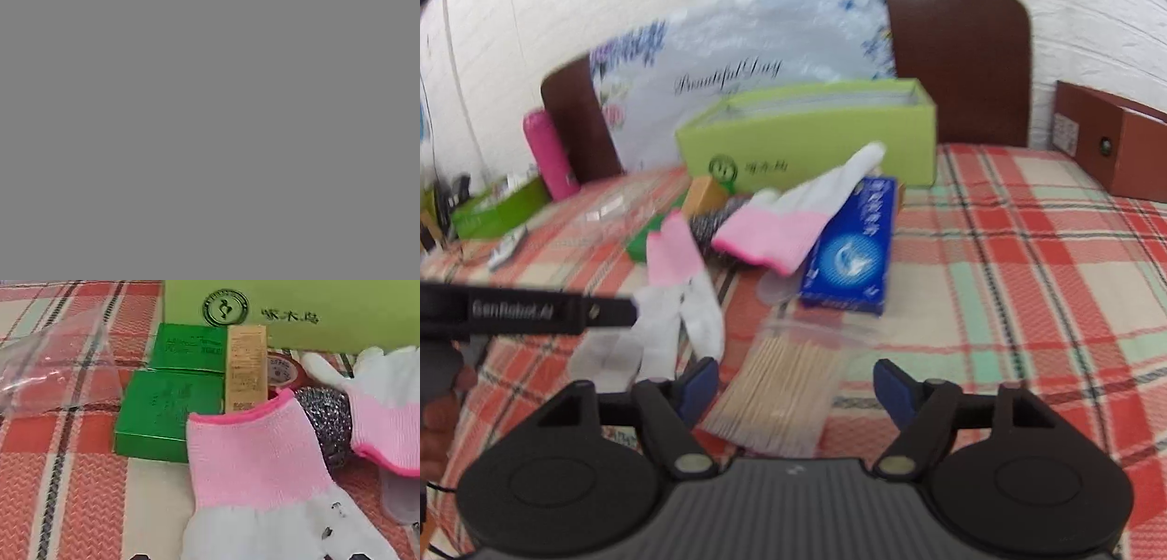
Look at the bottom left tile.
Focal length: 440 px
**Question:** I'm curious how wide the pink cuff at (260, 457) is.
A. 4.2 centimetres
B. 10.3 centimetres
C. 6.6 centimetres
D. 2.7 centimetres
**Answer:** C

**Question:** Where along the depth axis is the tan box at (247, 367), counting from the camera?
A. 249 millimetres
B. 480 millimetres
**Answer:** A

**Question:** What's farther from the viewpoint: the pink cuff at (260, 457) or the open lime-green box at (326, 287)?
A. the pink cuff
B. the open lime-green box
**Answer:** B

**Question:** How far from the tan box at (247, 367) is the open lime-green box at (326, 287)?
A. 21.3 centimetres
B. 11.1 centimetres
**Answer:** B

